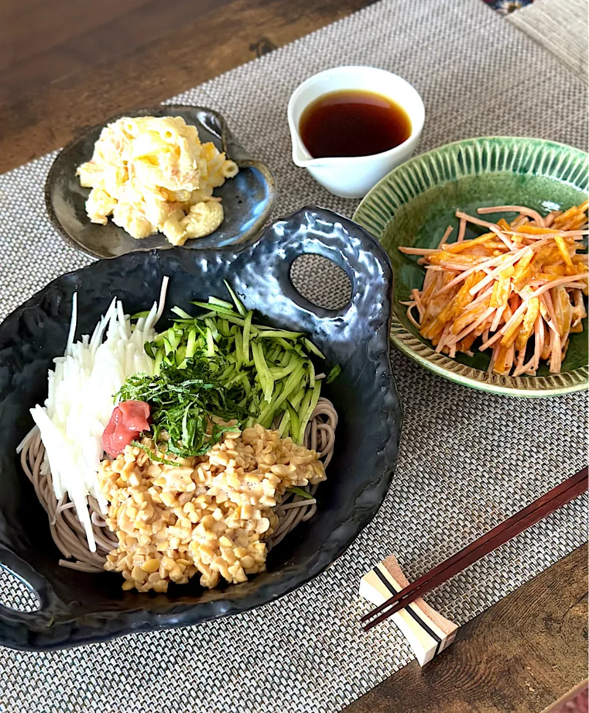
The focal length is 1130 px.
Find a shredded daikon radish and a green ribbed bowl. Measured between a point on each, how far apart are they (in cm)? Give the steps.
Shredded daikon radish: pixel (90, 399), depth ≈ 56.9 cm
Green ribbed bowl: pixel (469, 189), depth ≈ 69.4 cm
Offset across the image ≈ 24.5 cm
Depth offset = 69.4 − 56.9 = 12.5 cm
Total distance = √(offset across the image² + depth offset²) = √(24.5² + 12.5²) = 27.5 cm
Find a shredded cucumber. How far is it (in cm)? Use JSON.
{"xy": [246, 361], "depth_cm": 58.9}
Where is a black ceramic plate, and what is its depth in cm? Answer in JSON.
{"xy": [111, 237], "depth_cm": 67.8}
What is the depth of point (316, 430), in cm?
57.8
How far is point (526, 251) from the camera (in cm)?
62.0
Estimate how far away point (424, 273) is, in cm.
67.0
